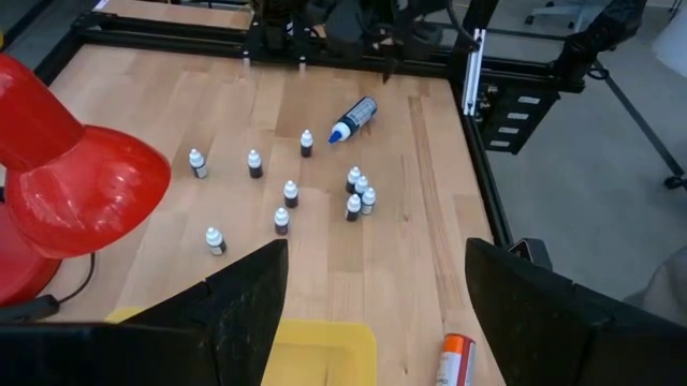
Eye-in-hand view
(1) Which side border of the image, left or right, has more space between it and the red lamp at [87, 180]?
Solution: right
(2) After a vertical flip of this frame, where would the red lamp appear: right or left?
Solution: left
